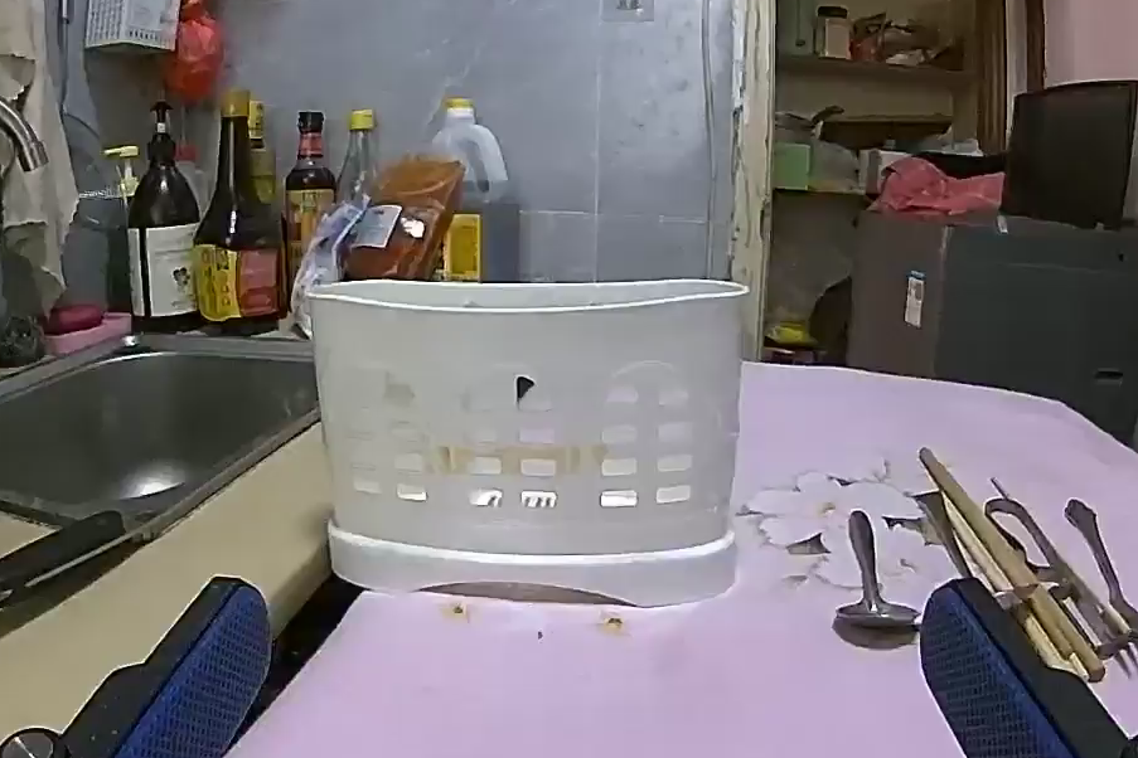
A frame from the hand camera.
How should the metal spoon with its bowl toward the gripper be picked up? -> Grip it by its upright handle and lift it gently.
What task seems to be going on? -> Putting utensils into a holder
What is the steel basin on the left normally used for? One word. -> Washing
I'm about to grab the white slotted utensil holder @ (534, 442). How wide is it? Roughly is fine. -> 0.17 meters.
